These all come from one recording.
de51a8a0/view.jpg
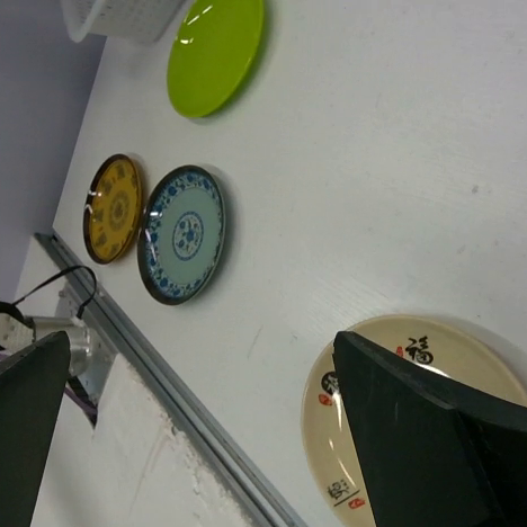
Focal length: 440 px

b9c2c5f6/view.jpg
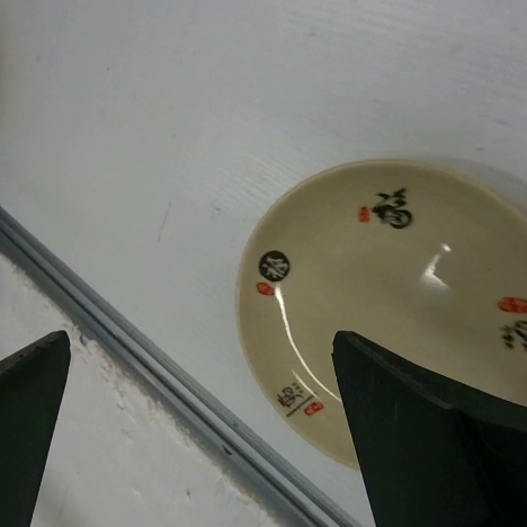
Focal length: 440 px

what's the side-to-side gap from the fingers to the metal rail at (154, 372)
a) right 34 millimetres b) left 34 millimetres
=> b)
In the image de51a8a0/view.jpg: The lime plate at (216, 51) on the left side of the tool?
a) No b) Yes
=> a)
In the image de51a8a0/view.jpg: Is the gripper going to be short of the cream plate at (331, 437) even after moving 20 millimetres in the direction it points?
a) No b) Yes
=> b)
